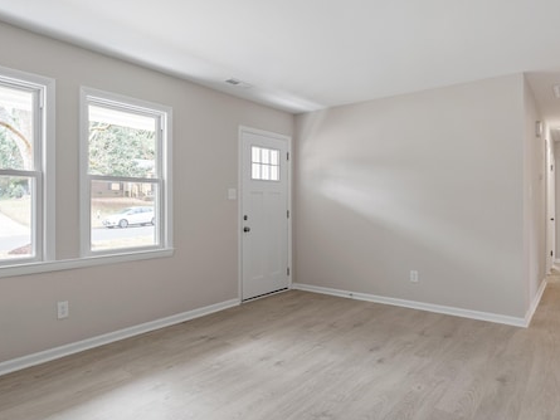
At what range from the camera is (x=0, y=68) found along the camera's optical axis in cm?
276

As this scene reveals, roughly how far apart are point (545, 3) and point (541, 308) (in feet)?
11.3

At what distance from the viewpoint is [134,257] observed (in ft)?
11.9

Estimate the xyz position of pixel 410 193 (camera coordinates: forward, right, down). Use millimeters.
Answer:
(4675, 1525, -199)

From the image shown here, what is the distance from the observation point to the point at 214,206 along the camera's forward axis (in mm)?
4491

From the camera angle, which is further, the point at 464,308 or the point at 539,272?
the point at 539,272

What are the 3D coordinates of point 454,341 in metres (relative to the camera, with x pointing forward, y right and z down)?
(3.51, 1.52, 1.15)

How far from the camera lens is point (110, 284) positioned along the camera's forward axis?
346 cm

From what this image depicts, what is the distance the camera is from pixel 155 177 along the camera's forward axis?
3.89m

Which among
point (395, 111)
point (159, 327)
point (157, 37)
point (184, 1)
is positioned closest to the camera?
point (184, 1)

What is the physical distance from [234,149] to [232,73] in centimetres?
102

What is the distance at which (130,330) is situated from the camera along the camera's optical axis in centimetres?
360

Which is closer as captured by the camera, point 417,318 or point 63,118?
point 63,118

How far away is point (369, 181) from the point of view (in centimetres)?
500

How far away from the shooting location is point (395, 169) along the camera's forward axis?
479cm

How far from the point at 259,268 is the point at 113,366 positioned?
2.44 metres

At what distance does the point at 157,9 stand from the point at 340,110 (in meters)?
3.06

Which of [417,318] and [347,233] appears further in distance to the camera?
[347,233]

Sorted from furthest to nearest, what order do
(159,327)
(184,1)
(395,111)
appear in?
1. (395,111)
2. (159,327)
3. (184,1)

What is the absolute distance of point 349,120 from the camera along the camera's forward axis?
5.17 m

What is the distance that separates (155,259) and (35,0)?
2.28 m

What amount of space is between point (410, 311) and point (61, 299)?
350 cm

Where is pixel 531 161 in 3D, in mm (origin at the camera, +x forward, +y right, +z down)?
(4409, 2757, -532)
